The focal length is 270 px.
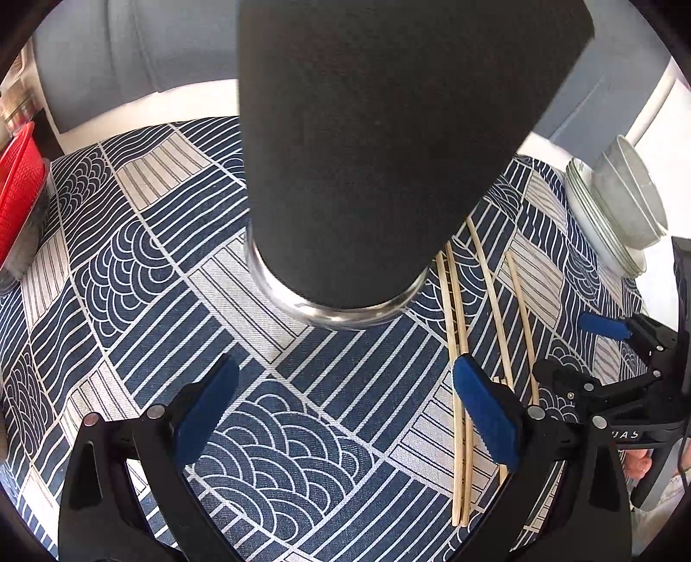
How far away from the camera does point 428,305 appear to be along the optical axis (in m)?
0.160

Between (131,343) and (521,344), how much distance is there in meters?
0.256

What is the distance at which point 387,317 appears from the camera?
15.0cm

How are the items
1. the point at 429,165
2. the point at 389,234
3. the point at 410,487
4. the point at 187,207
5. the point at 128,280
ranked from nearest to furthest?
the point at 429,165, the point at 389,234, the point at 410,487, the point at 128,280, the point at 187,207

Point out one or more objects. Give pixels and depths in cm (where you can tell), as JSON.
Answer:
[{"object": "red basket", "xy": [17, 190]}, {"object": "chopsticks", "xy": [452, 339], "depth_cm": 14.9}, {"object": "tall black utensil holder", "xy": [371, 143], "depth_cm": 5.5}]

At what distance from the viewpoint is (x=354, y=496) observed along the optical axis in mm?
103

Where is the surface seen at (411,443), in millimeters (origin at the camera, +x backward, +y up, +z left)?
(-120, -87, -36)

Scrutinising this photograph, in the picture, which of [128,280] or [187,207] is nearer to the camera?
[128,280]

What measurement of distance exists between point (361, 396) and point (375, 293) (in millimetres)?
54

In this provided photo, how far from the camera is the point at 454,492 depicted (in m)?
0.108

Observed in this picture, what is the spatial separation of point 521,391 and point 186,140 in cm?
34.2

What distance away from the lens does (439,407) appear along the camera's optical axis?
132 millimetres

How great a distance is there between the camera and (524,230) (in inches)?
8.47

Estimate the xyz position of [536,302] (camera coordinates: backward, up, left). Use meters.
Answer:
(-0.178, -0.018, -0.159)

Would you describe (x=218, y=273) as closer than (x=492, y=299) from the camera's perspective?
Yes

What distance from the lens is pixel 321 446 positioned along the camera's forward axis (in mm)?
114

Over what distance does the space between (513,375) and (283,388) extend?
0.148 metres

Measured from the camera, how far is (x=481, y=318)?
161 millimetres
